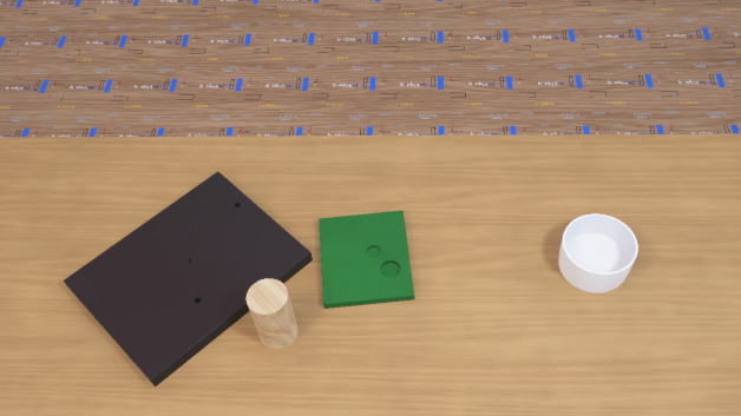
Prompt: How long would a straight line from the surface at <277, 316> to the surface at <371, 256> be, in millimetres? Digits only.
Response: 151

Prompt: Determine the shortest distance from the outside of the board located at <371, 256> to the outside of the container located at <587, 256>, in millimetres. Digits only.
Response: 163

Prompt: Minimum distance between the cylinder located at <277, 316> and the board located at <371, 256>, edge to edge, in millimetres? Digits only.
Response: 34

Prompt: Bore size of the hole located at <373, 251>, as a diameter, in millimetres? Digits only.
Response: 17

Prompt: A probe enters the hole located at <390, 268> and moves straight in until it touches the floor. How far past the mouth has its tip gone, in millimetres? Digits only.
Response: 5

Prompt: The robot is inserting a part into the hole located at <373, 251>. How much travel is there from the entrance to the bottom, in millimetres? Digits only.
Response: 4

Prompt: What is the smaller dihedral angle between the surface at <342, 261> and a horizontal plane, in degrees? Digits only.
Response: 0

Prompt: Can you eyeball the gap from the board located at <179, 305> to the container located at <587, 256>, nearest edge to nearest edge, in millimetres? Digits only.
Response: 275

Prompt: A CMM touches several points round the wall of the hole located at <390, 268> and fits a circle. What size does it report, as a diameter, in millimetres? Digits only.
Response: 23

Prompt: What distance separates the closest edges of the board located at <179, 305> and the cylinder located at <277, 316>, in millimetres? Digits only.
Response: 22

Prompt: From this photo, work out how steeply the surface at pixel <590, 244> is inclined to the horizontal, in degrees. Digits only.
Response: 0

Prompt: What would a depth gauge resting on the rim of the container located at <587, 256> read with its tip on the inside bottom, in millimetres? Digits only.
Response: 32

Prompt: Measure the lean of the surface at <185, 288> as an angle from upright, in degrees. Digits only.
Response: 90

